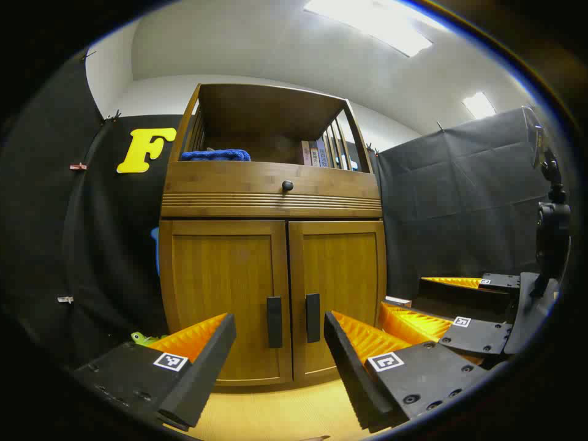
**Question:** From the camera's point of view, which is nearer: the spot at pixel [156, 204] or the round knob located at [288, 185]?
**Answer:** round knob located at [288, 185]

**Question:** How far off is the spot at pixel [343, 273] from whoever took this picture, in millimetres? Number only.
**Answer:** 450

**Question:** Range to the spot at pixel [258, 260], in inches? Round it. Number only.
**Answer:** 16

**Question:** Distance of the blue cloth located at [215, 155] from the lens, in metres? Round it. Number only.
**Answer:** 0.47

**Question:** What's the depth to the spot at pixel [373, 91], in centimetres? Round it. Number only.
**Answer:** 174

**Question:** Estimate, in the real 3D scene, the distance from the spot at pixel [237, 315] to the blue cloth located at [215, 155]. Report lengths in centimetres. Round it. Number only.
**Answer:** 45

